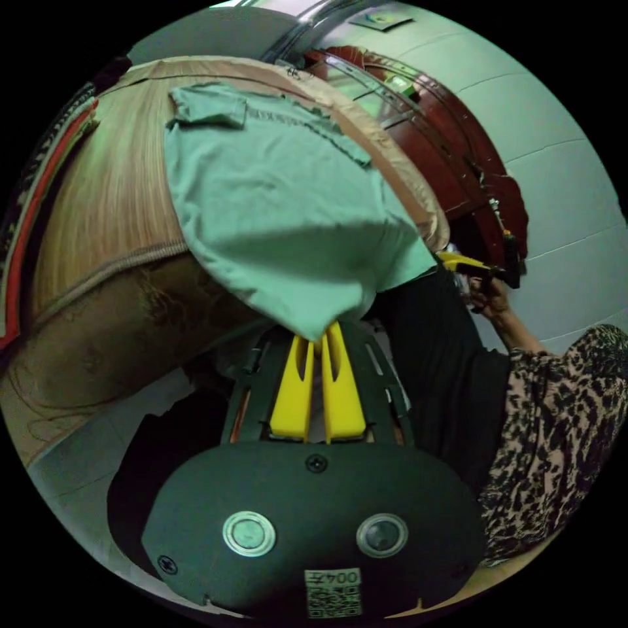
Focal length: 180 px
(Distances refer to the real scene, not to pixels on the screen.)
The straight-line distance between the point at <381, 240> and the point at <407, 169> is 0.708 m.
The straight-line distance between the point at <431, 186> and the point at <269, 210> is 0.978 m.
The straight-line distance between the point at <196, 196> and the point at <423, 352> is 0.458 m.
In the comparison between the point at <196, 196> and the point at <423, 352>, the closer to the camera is the point at <196, 196>.
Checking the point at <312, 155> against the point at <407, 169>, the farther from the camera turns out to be the point at <407, 169>.
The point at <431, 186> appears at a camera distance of 0.678 m.
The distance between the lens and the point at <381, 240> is 0.357 m.
